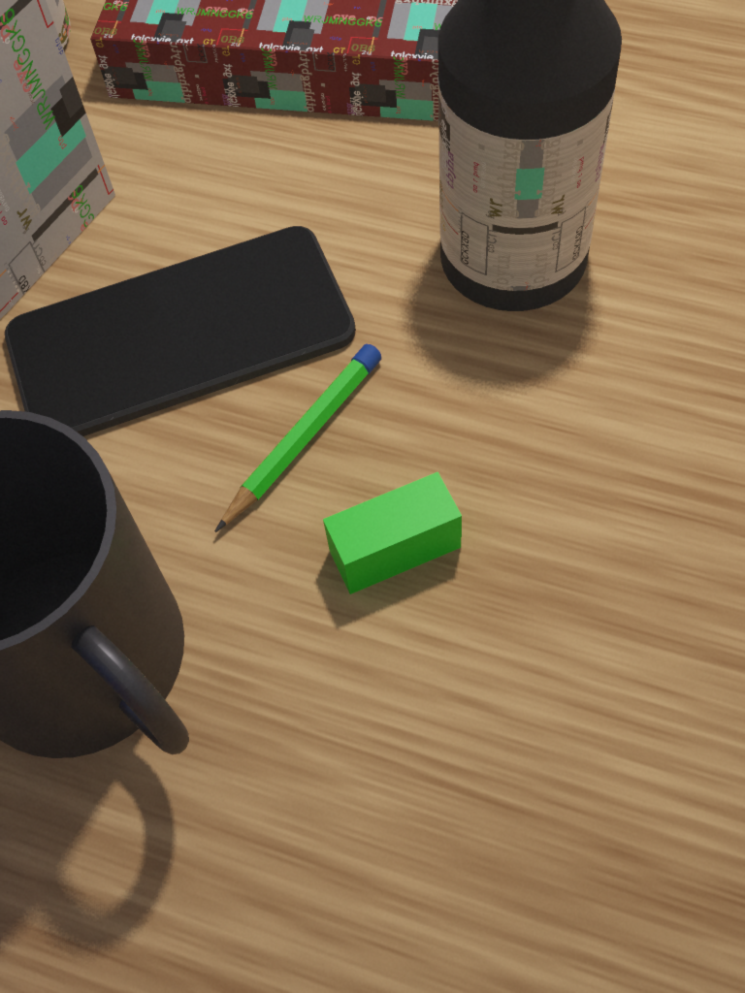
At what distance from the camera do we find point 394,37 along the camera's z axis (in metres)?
0.561

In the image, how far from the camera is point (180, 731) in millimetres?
376

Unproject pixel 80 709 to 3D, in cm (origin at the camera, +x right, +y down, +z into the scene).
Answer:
(-10.1, 7.4, 40.0)

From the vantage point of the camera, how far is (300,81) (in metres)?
0.576

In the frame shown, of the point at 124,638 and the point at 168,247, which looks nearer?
the point at 124,638

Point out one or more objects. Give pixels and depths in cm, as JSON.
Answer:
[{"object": "block", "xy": [394, 532], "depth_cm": 44.4}, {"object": "pencil", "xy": [303, 432], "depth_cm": 49.0}]

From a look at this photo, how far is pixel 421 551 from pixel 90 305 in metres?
0.199

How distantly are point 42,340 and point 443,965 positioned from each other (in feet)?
1.037

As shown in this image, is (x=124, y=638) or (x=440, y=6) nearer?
(x=124, y=638)

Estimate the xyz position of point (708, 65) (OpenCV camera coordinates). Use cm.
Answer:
(17.3, -22.1, 59.3)

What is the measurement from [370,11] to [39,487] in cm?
30.3

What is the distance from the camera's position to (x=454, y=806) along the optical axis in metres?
0.420

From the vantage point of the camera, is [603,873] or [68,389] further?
[68,389]

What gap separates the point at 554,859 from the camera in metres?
0.409

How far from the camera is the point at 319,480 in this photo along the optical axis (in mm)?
489

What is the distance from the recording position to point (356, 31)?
564 millimetres

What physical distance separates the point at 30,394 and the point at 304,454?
125 millimetres

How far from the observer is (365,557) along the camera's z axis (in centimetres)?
44.0
